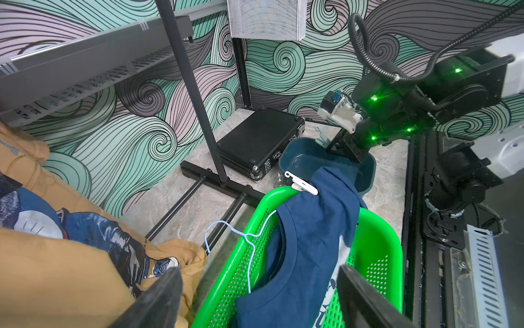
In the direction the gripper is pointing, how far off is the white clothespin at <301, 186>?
10.7 in.
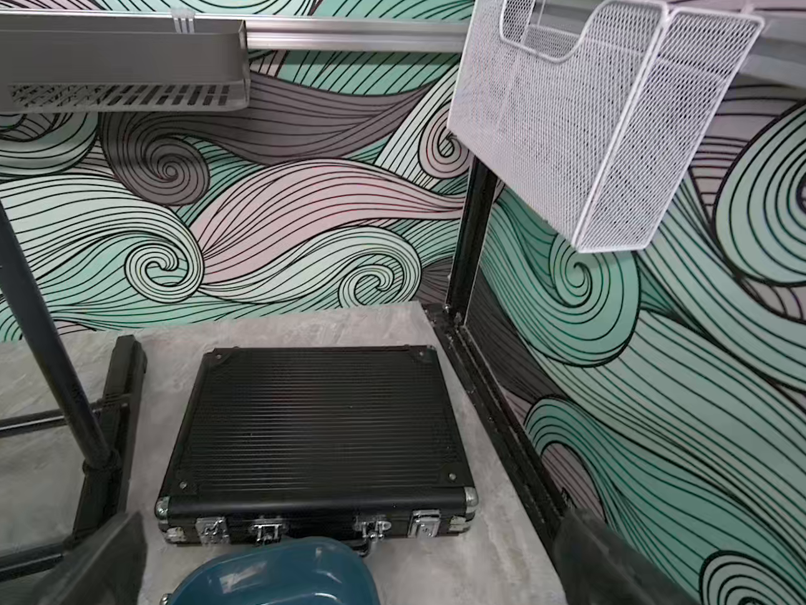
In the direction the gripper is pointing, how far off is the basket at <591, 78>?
10.6 in.
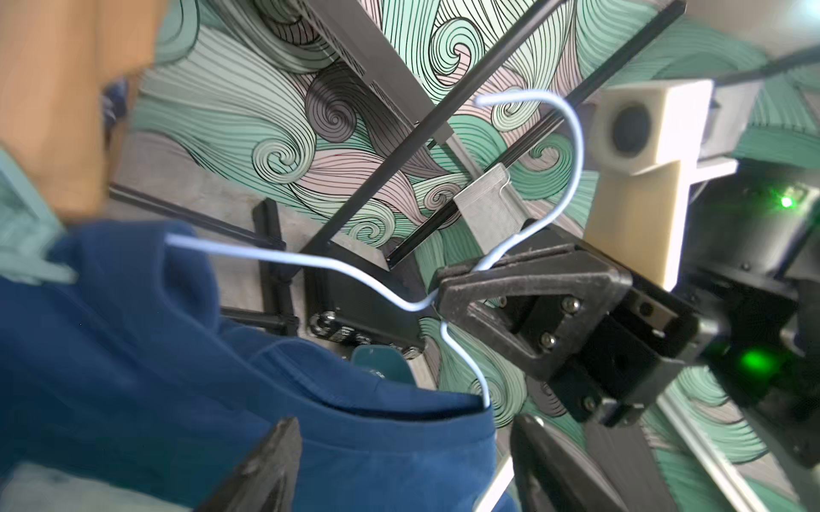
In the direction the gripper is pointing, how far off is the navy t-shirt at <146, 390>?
0.7 in.
